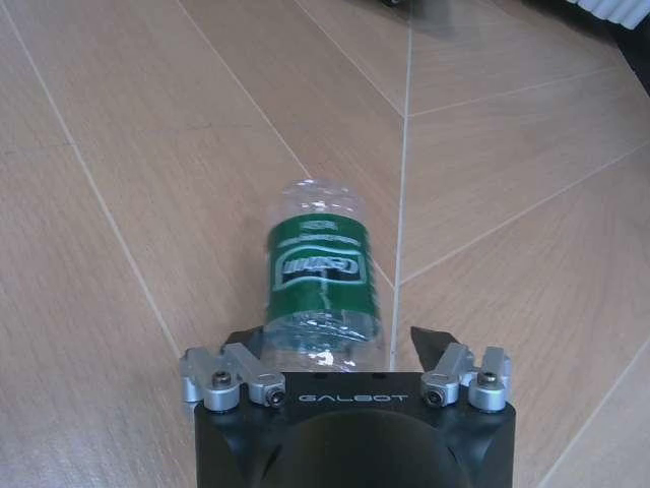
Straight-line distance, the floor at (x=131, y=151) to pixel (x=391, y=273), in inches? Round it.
It comes to 8 in.

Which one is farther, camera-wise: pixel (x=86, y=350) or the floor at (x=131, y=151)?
The floor at (x=131, y=151), it's more distant.

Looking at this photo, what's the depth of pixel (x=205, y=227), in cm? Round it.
Depth: 25 cm.

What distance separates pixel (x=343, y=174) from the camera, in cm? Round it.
It's roughly 32 cm from the lens.

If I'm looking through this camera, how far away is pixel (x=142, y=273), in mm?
Approximately 221 mm.

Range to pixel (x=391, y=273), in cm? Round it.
Depth: 28 cm.

